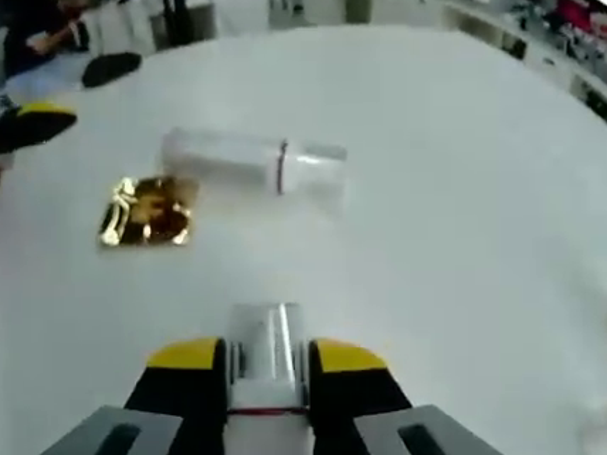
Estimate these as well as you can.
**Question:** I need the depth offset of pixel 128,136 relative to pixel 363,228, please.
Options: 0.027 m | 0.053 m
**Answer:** 0.053 m

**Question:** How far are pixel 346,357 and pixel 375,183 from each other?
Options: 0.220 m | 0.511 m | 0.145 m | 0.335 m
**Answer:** 0.145 m

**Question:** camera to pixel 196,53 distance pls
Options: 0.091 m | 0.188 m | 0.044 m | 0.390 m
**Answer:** 0.390 m

